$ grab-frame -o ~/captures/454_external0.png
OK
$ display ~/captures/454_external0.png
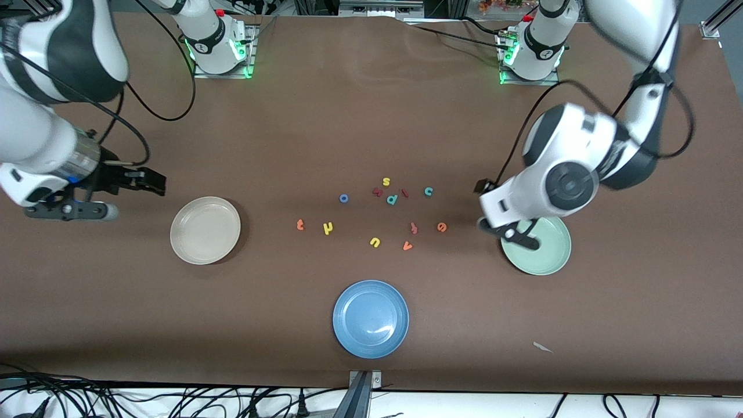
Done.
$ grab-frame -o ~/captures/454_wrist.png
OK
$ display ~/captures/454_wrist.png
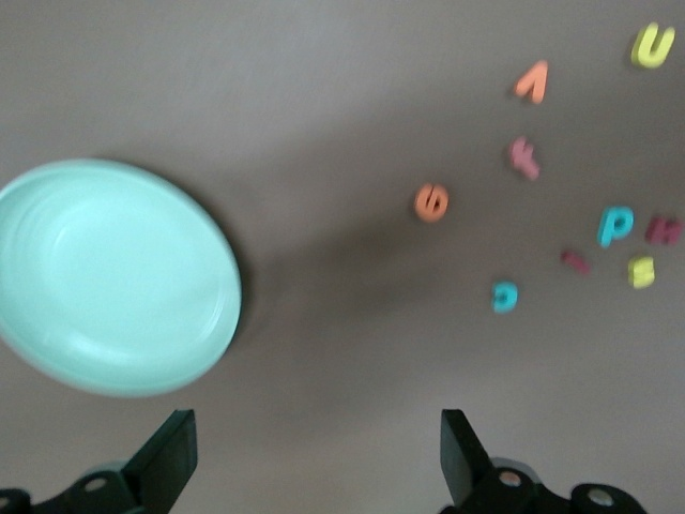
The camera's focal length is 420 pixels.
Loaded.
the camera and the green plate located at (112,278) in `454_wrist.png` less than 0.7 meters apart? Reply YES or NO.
YES
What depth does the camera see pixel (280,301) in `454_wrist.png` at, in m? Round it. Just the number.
0.36
